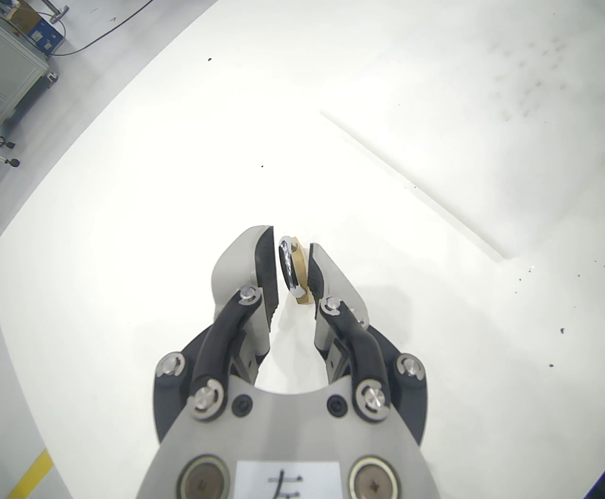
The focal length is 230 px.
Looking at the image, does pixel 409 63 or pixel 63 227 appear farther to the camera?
pixel 63 227

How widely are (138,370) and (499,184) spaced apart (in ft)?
1.09

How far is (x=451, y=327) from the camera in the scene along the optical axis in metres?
0.15

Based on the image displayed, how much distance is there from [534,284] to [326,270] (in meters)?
0.15

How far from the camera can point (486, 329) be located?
14.5cm

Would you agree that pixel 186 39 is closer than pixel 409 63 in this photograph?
No

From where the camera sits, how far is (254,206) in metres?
0.20

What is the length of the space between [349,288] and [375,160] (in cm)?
13.0

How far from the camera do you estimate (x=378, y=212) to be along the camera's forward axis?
17.6 centimetres

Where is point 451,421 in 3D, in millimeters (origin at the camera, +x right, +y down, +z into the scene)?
(103, 113, 138)

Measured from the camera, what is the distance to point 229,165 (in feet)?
0.71

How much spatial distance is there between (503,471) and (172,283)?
281 millimetres

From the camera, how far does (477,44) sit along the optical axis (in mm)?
189

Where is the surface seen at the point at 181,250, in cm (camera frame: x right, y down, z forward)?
(-10.3, 0.0, 20.6)

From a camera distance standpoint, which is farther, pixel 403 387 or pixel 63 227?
pixel 63 227

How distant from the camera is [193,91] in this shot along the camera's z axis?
249 mm

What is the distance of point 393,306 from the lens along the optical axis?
0.16 m

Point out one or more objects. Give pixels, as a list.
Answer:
- small brass padlock (298, 276)
